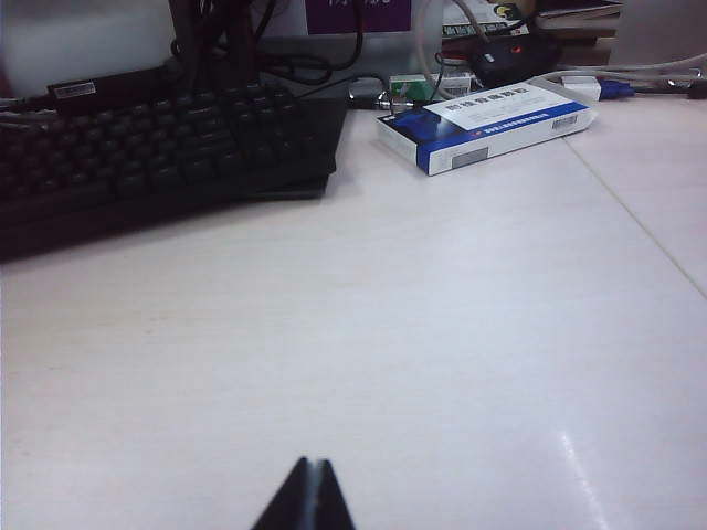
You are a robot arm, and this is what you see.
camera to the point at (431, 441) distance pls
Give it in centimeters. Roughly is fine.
about 24 centimeters
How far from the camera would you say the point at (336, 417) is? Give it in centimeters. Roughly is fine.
about 25 centimeters
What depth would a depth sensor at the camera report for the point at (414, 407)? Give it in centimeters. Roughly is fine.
about 25 centimeters
